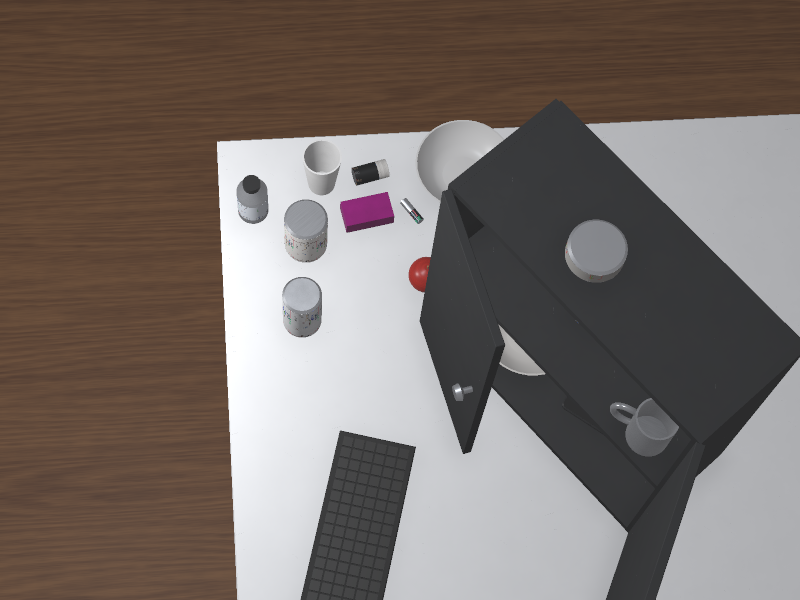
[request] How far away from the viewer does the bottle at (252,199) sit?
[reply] About 2.93 meters
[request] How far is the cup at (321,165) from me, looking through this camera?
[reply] About 3.03 meters
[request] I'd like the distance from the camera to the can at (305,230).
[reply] About 2.89 meters
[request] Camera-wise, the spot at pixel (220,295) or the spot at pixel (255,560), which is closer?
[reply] The spot at pixel (255,560)
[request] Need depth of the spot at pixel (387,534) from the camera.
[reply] About 2.80 meters
